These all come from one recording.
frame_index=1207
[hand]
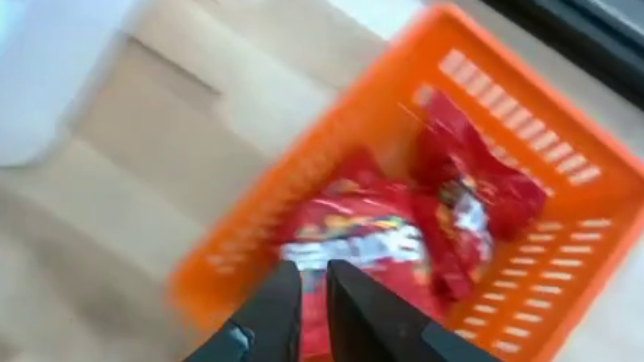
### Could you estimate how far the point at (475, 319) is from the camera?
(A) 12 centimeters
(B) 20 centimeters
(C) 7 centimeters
(B) 20 centimeters

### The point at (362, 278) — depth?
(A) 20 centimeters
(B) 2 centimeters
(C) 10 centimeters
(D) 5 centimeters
(C) 10 centimeters

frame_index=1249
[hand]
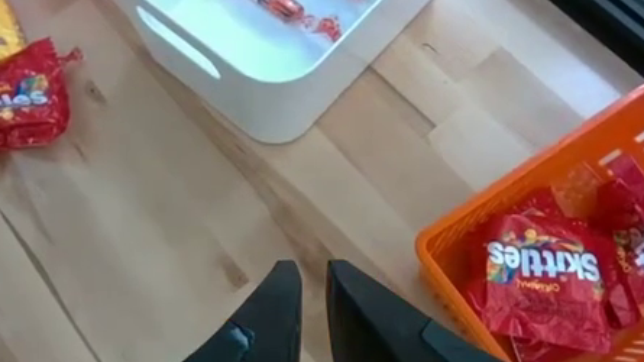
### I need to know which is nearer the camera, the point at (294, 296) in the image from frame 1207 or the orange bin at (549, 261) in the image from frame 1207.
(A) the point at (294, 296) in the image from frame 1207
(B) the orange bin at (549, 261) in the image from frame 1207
(A) the point at (294, 296) in the image from frame 1207

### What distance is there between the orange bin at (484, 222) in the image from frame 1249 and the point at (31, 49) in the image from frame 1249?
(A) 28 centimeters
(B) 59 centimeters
(A) 28 centimeters

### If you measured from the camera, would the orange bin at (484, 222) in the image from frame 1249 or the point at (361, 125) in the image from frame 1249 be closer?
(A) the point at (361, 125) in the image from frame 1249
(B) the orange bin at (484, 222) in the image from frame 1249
(B) the orange bin at (484, 222) in the image from frame 1249

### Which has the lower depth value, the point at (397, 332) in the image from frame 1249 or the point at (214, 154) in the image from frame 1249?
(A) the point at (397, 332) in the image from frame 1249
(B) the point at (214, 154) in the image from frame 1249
(A) the point at (397, 332) in the image from frame 1249

